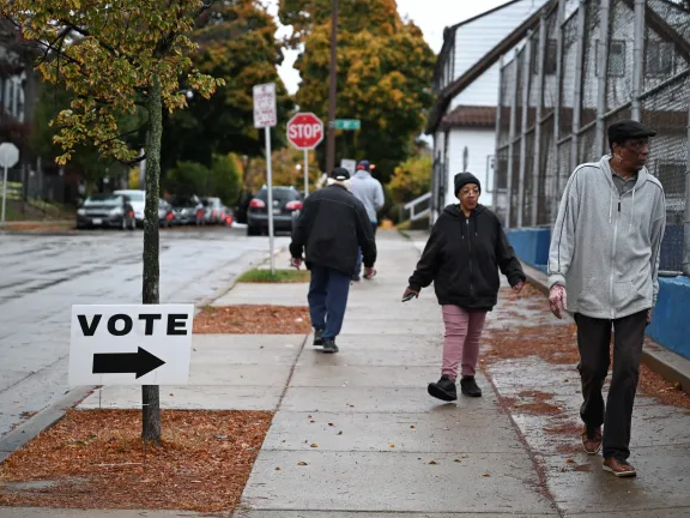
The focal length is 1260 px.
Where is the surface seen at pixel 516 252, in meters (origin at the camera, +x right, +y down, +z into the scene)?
(2.91, -0.11, 21.27)

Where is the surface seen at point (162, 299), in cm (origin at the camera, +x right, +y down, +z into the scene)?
(-240, 53, 1651)

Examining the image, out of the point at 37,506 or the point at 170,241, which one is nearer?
the point at 37,506

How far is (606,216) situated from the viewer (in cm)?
662

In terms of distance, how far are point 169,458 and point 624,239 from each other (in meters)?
2.73

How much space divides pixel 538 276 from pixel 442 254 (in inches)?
353

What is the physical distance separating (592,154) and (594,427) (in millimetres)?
7111

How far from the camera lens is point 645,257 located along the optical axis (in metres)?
6.60

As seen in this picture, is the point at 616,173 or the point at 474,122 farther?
the point at 474,122

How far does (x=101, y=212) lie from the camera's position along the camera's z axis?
129ft

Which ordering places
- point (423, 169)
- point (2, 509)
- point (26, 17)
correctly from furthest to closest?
point (423, 169) > point (26, 17) > point (2, 509)

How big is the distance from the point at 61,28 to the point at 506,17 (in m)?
39.7

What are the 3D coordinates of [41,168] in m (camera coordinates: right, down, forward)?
(-14.90, -4.44, 61.68)

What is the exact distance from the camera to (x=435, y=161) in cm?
5005

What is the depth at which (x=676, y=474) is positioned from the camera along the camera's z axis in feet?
21.1

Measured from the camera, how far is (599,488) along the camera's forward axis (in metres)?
6.27

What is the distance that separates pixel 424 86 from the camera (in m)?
61.6

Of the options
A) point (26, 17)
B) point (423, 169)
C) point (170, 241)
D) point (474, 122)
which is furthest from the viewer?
point (423, 169)

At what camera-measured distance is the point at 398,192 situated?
195 ft

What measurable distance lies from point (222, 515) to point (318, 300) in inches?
227

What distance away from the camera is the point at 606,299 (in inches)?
259

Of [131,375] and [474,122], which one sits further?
[474,122]

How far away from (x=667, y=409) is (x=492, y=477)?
2.06 meters
